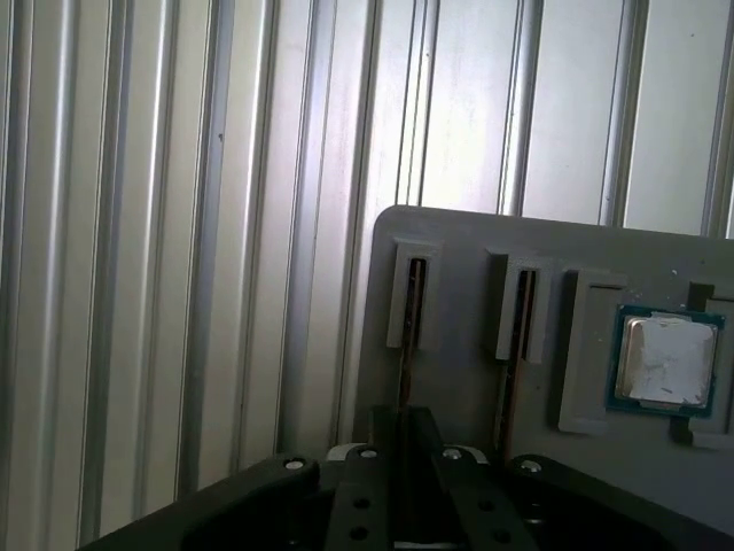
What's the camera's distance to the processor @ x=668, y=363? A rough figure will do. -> 15cm
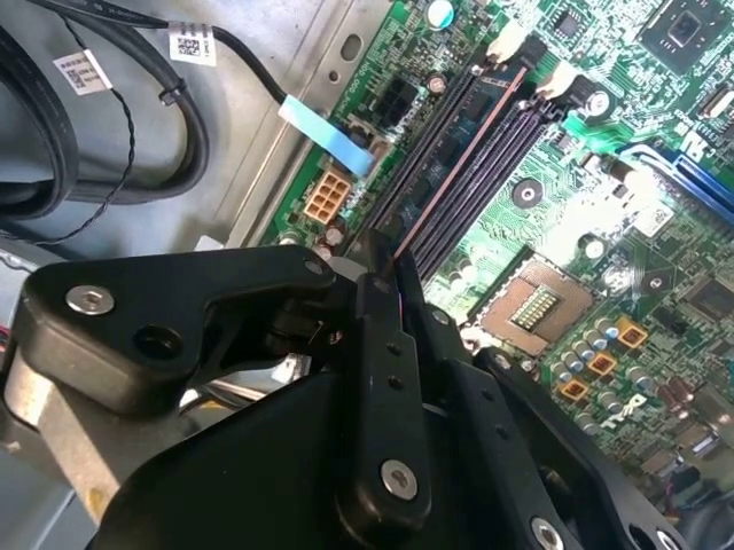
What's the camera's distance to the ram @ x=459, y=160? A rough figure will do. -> 17cm
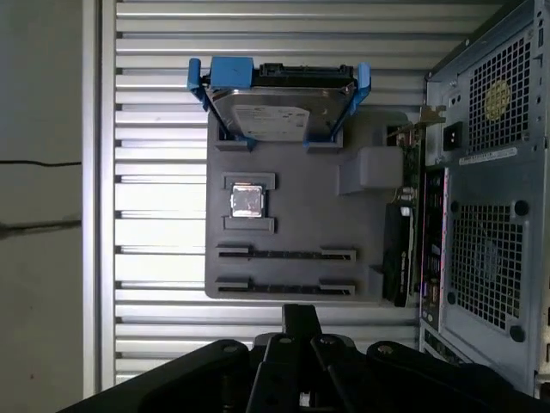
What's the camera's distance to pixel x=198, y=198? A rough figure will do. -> 37cm
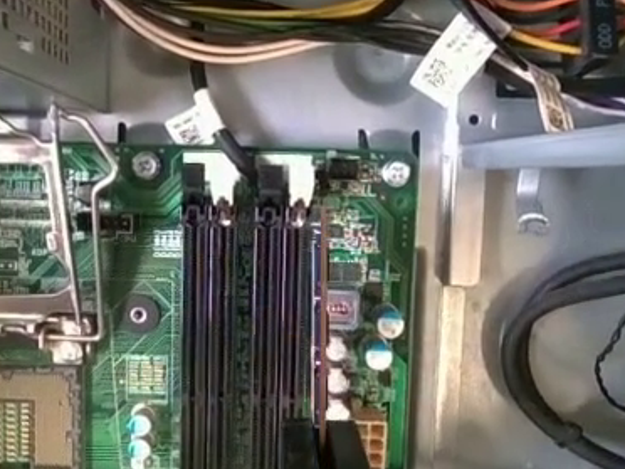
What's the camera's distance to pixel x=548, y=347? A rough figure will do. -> 22cm
